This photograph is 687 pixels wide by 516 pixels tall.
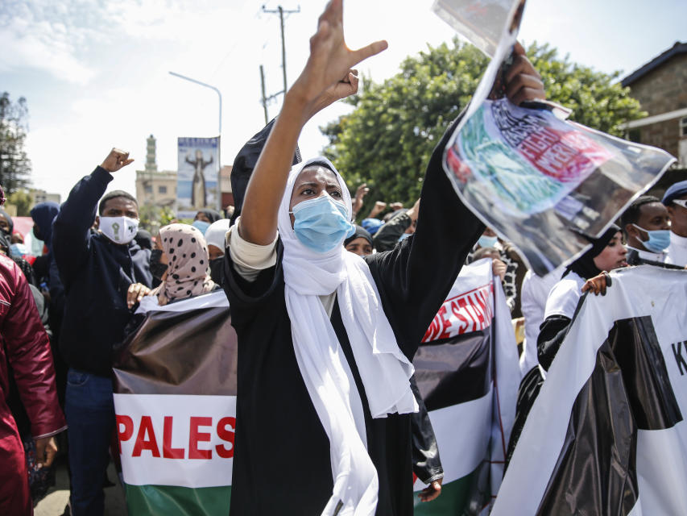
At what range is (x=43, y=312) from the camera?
129 inches

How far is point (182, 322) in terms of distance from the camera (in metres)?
2.67

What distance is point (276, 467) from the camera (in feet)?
4.68

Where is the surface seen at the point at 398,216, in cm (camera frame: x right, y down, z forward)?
(52, -40, 454)

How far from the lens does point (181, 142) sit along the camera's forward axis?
19398mm

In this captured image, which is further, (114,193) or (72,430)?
(114,193)

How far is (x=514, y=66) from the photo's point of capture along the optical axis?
124cm

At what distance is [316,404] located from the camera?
1366 millimetres

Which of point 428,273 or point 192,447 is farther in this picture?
point 192,447

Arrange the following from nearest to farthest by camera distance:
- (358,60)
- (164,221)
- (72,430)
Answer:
(358,60) → (72,430) → (164,221)

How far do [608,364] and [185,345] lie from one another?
7.35 ft

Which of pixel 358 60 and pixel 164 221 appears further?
pixel 164 221

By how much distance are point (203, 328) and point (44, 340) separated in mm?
785

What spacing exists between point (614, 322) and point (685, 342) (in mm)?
650

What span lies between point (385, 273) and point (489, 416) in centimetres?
207

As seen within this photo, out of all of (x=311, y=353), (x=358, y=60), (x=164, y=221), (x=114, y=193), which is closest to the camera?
(x=358, y=60)

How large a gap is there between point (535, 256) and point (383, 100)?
17577mm

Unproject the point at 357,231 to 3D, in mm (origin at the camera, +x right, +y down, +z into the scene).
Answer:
(117, -213, 3858)

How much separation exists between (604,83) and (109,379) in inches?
829

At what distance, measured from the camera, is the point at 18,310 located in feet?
7.66

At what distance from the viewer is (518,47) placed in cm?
127

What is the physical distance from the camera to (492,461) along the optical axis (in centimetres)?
321

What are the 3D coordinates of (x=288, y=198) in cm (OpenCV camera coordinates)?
(-19, -21, 165)
